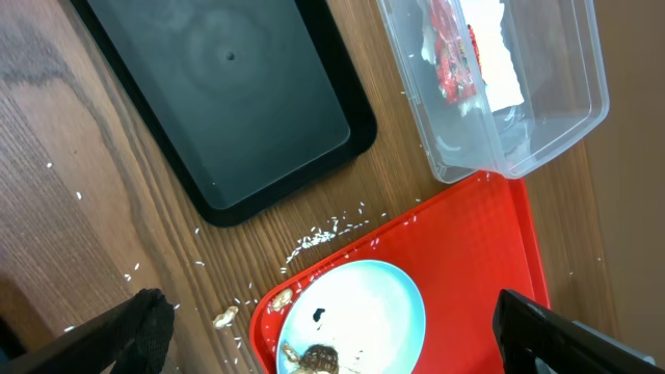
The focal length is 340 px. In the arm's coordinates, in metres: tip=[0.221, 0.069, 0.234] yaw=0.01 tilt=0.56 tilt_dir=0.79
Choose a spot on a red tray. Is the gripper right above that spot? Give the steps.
Red tray: at (460, 243)
Spot straight below the gripper: (224, 203)
Error right in the image ≈ 0.299 m
Error up in the image ≈ -0.066 m
Image right, in the arm's axes = (cos(yaw), sin(yaw)) = (cos(0.01), sin(0.01)) = (1.000, 0.010)
Image up, in the arm's axes = (-sin(yaw), cos(yaw)) = (-0.010, 1.000)
Move = error right * image right + error up * image up = 0.299 * (1.000, 0.010) + (-0.066) * (-0.010, 1.000) = (0.300, -0.063) m
Goal = tip + move = (0.221, 0.069) + (0.300, -0.063) = (0.521, 0.006) m
Length of the move = sqrt(0.300^2 + (-0.063)^2) = 0.307 m
Lined up (within 0.02 m)? 0.307 >= 0.02, so no
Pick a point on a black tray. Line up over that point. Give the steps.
Black tray: at (236, 74)
Spot straight below the gripper: (224, 203)
Error right in the image ≈ 0.011 m
Error up in the image ≈ 0.122 m
Image right, in the arm's axes = (cos(yaw), sin(yaw)) = (cos(0.01), sin(0.01)) = (1.000, 0.010)
Image up, in the arm's axes = (-sin(yaw), cos(yaw)) = (-0.010, 1.000)
Move = error right * image right + error up * image up = 0.011 * (1.000, 0.010) + 0.122 * (-0.010, 1.000) = (0.010, 0.122) m
Goal = tip + move = (0.221, 0.069) + (0.010, 0.122) = (0.231, 0.191) m
Length of the move = sqrt(0.010^2 + 0.122^2) = 0.122 m
Lined up to begin with (within 0.02 m)? 0.122 >= 0.02, so no
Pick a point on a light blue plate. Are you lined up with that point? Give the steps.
Light blue plate: at (366, 292)
Spot straight below the gripper: (224, 203)
Error right in the image ≈ 0.153 m
Error up in the image ≈ -0.108 m
Image right, in the arm's axes = (cos(yaw), sin(yaw)) = (cos(0.01), sin(0.01)) = (1.000, 0.010)
Image up, in the arm's axes = (-sin(yaw), cos(yaw)) = (-0.010, 1.000)
Move = error right * image right + error up * image up = 0.153 * (1.000, 0.010) + (-0.108) * (-0.010, 1.000) = (0.154, -0.106) m
Goal = tip + move = (0.221, 0.069) + (0.154, -0.106) = (0.375, -0.037) m
Length of the move = sqrt(0.154^2 + (-0.106)^2) = 0.187 m
Lined up (within 0.02 m)? 0.187 >= 0.02, so no
